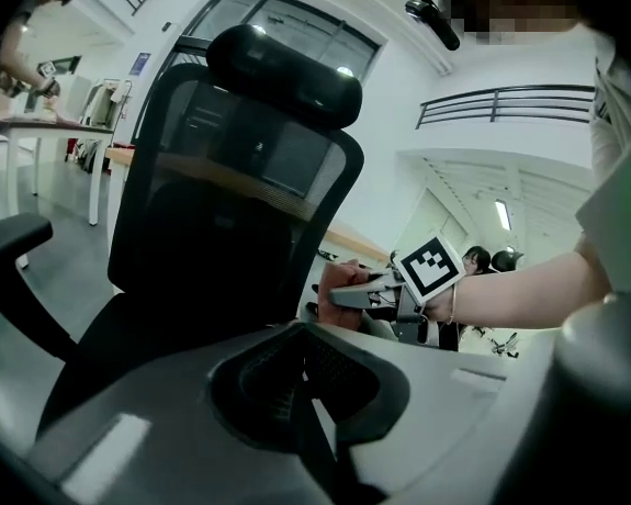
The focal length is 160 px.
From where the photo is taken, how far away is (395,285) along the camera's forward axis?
8.08 inches

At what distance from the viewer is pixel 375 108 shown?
2290 millimetres

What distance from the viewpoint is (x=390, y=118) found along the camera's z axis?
241.2 cm

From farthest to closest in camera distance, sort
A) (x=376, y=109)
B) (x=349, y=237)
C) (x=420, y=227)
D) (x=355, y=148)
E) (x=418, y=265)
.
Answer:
(x=420, y=227)
(x=376, y=109)
(x=349, y=237)
(x=355, y=148)
(x=418, y=265)

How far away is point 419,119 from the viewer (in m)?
2.436

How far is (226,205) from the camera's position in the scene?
290 millimetres

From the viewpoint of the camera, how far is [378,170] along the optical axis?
9.204ft

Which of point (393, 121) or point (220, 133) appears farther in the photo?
point (393, 121)

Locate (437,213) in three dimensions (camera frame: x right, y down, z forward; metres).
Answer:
(3.163, -0.975, 3.756)

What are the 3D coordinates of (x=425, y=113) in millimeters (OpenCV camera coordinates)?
(2203, -2673, 2348)

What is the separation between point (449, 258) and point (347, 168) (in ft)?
1.035

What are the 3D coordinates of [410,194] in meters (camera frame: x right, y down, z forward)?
(2.058, -1.213, 3.215)

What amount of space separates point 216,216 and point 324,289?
0.245 metres

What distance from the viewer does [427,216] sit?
3.676 meters

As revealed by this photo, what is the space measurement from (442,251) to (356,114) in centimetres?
33.7

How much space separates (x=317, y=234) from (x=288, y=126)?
9.92 inches

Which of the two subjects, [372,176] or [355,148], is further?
[372,176]

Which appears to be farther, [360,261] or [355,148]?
[360,261]

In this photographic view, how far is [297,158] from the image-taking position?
12.99 inches

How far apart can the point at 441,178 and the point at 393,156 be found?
154.0 cm

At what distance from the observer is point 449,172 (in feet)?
9.000

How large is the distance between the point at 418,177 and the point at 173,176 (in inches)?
158.99

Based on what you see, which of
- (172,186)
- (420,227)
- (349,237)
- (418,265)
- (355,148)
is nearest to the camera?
(418,265)
